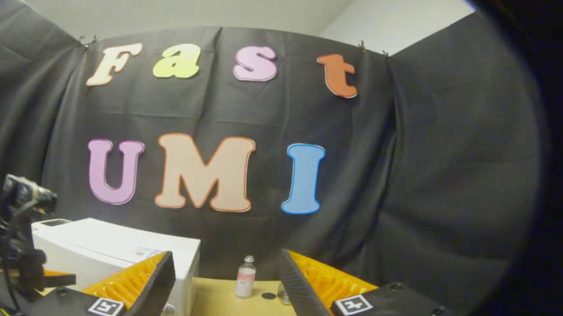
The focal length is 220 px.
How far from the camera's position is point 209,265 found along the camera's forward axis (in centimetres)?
69.2

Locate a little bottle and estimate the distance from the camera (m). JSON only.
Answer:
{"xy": [245, 277], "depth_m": 0.589}

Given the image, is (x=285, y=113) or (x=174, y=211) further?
(x=285, y=113)

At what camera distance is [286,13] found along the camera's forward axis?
1491mm

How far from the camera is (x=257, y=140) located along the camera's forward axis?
0.773 meters

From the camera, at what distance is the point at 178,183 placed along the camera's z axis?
2.271 feet

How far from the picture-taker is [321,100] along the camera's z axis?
0.837m

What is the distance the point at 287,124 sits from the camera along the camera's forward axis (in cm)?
80.2

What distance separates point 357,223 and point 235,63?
0.931 m

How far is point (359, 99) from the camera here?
0.880 metres

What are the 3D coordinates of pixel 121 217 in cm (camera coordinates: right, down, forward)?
(-62.0, 27.2, 62.0)

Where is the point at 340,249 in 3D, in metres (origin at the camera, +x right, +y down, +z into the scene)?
(0.283, 0.441, 0.821)

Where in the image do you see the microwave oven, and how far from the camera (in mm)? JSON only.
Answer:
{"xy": [121, 259], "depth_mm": 299}

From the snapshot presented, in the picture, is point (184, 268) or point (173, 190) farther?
point (173, 190)

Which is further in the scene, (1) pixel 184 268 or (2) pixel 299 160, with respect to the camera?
(2) pixel 299 160

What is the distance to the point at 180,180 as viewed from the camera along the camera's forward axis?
2.292 ft

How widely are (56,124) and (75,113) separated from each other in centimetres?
15.0

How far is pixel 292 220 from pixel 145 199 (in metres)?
0.578

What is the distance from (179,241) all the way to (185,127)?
470mm
